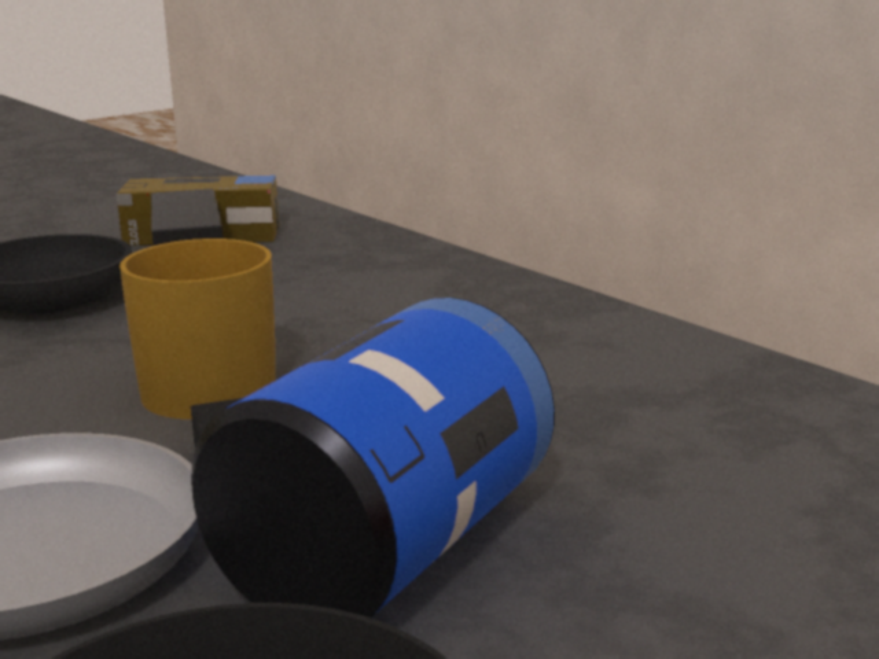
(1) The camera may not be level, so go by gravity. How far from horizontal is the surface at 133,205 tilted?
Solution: 90°
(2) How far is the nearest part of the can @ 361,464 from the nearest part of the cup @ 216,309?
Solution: 8 cm
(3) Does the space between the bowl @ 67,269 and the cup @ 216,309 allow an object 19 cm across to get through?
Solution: No
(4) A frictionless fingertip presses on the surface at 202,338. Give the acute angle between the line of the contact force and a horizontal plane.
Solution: 2°
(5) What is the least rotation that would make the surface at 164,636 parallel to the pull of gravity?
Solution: 5°
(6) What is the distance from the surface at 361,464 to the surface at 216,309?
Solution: 18 cm
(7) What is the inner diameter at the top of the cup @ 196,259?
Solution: 6 cm
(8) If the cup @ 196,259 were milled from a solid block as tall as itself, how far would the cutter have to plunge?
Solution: 6 cm
